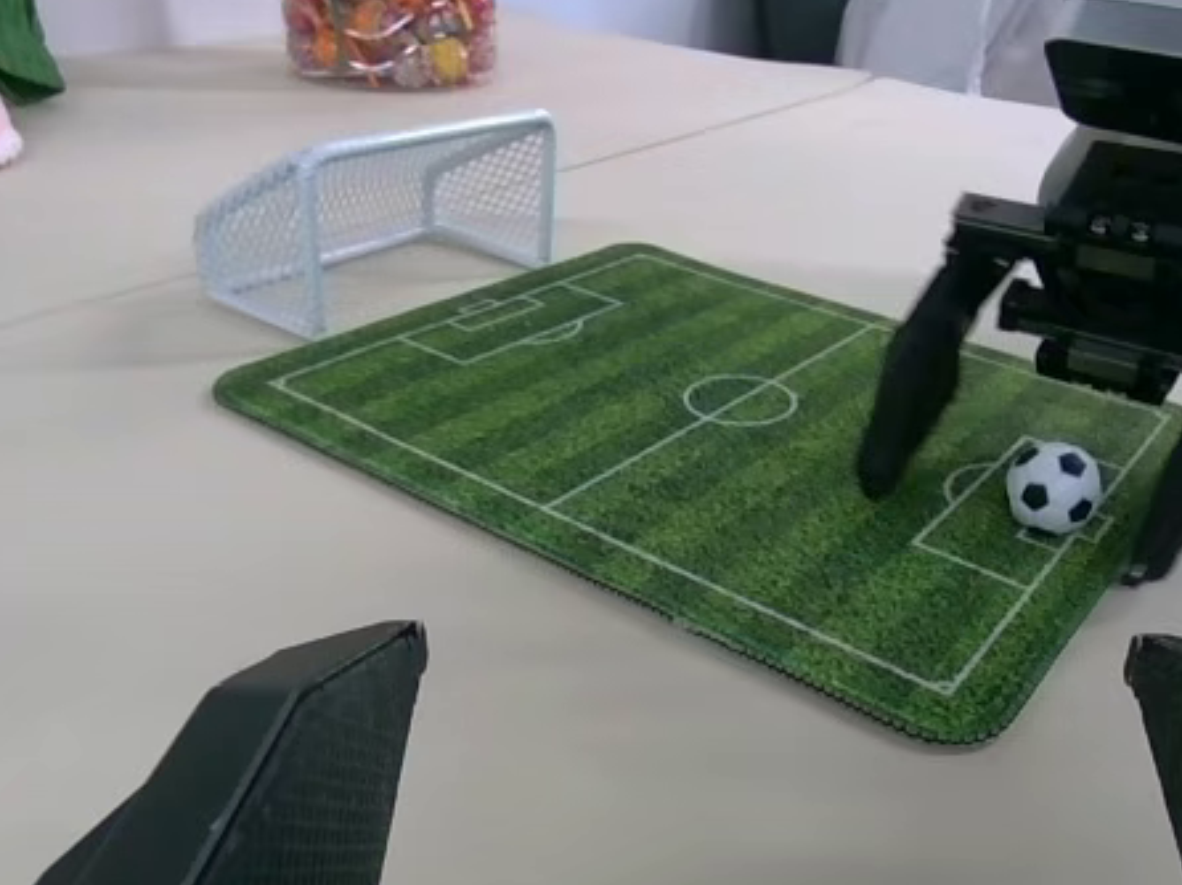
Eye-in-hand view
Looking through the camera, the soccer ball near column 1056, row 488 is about 25.1 cm away.
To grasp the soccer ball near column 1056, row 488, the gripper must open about 2.2 cm.
